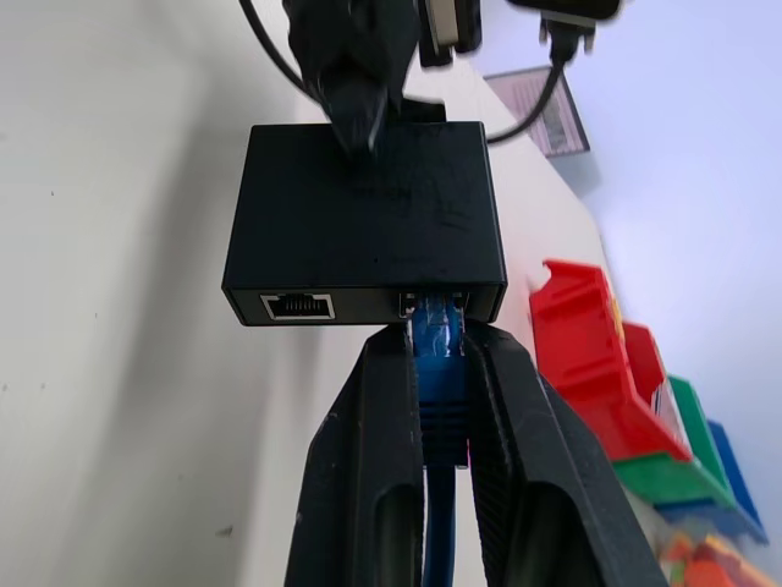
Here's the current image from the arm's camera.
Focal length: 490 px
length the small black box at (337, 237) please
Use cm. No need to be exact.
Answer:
6 centimeters.
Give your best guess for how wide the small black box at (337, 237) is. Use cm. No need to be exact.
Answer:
The small black box at (337, 237): about 4 centimeters.
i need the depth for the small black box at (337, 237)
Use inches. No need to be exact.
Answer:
The camera is 4 inches from the small black box at (337, 237).
